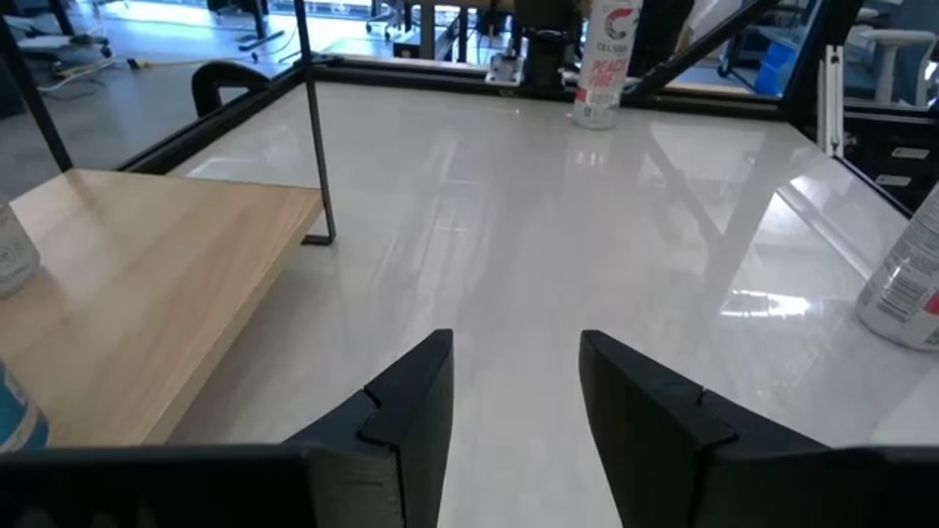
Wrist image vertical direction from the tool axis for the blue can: down
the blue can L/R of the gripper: left
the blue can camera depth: 15.3 centimetres
